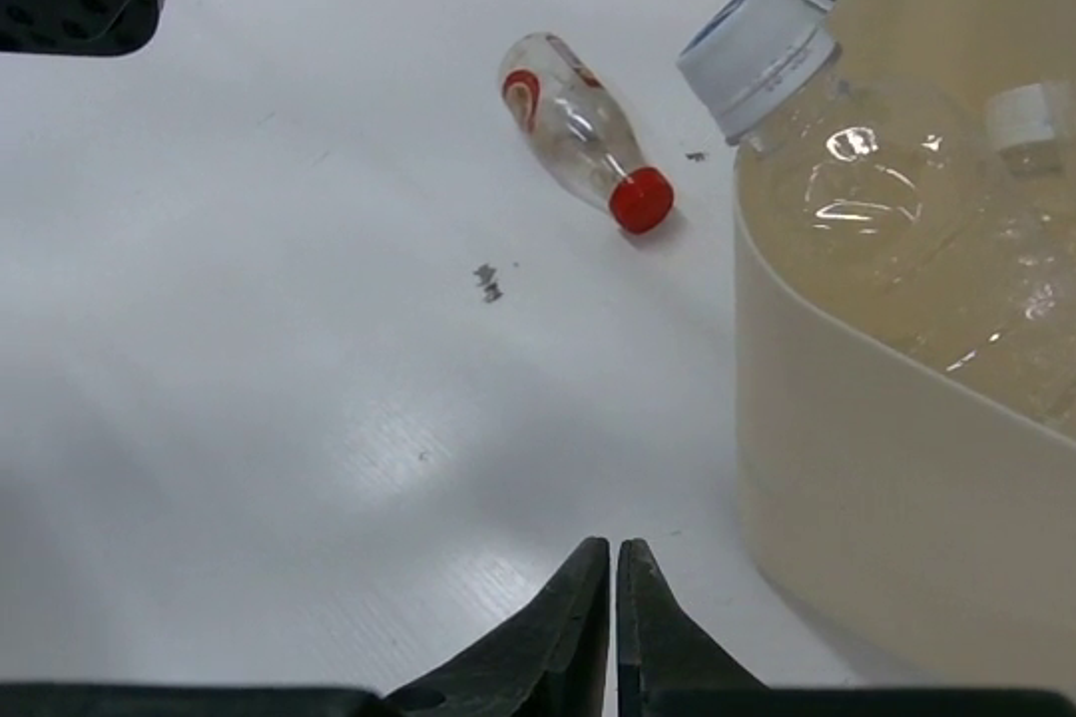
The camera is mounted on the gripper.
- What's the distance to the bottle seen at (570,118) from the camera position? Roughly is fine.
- about 50 cm
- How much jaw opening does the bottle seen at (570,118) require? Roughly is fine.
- about 6 cm
